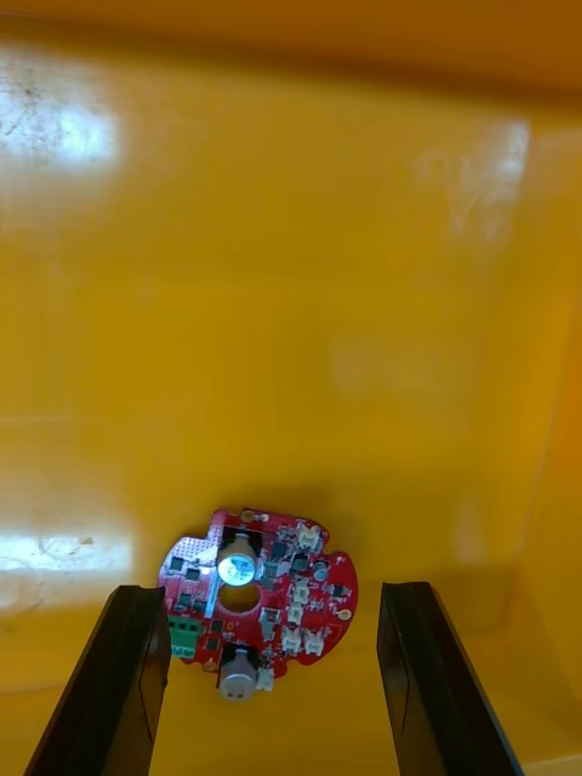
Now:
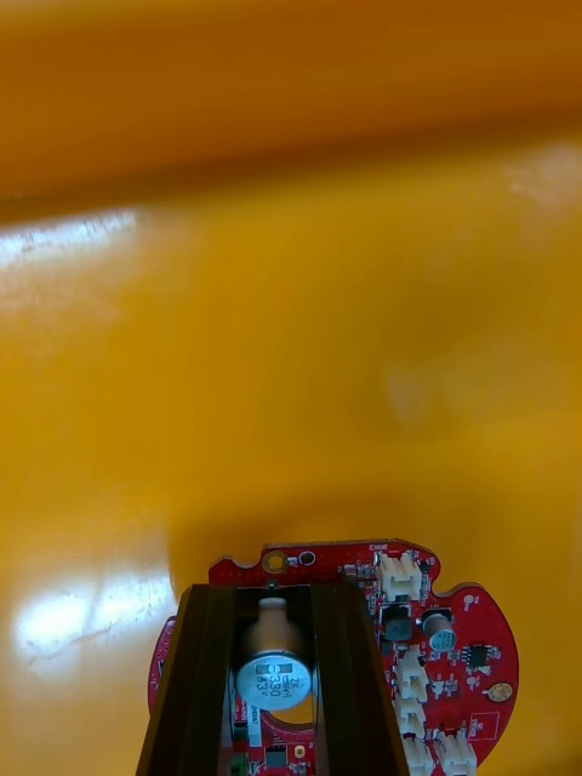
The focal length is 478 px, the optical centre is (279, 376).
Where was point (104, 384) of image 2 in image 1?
[188, 189]
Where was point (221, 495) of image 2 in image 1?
[246, 294]
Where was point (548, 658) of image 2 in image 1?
[440, 485]
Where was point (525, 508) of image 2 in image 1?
[445, 359]
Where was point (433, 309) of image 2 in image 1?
[412, 195]
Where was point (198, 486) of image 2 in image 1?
[232, 283]
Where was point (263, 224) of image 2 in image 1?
[319, 105]
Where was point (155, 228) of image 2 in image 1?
[250, 87]
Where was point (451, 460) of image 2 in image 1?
[404, 308]
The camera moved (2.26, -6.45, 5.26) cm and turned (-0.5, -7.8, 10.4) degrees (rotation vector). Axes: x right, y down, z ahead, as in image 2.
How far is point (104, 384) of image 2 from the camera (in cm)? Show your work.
Match in image 1: (188, 189)
Lens distortion: small
Without the rotation = (188, 189) rotated by (0.5, 7.8, -10.4) degrees = (222, 202)
Parallax in y = 202 − 384 = -182 px
Pixels from centre = 202 − 376 = -174 px
Depth = (focal length × move down − pixels from centre × move ahead) ÷ parallax = (478 × (-6.45) − (-174) × 5.26) ÷ (-182) = (-3083.1 − (-915.24)) ÷ (-182) = -2167.86 ÷ (-182) = 11.9 cm
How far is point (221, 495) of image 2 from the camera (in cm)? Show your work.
Match in image 1: (246, 294)
Lens distortion: small
Without the rotation = (246, 294) rotated by (0.5, 7.8, -10.4) degrees = (296, 291)
Parallax in y = 291 − 495 = -204 px
Pixels from centre = 291 − 376 = -85 px
Depth = (focal length × move down − pixels from centre × move ahead) ÷ parallax = (478 × (-6.45) − (-85) × 5.26) ÷ (-204) = (-3083.1 − (-447.1)) ÷ (-204) = -2636 ÷ (-204) = 12.9 cm
